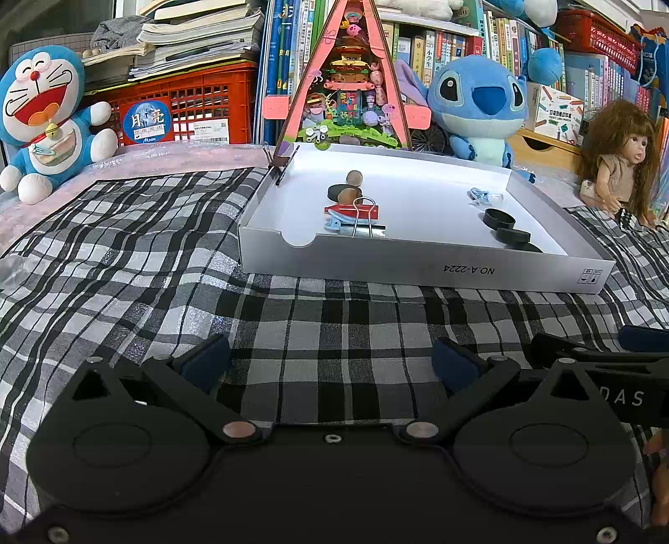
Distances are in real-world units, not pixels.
dist pixel (237, 96) to pixel (358, 167) ... 22.4 cm
pixel (326, 134) depth value ... 37.5 cm
the pink A-frame model at pixel (351, 84) observed depth ... 34.5 cm
the shallow white box lid at pixel (418, 268) distance to camera ... 18.9 cm
camera depth of pixel (358, 167) ... 36.7 cm
pixel (464, 135) z-depth ... 37.6 cm
relative depth the red crate at pixel (188, 105) wrt pixel (523, 378) ... 34.1 cm
pixel (196, 452) vs pixel (469, 158) closest ... pixel (196, 452)
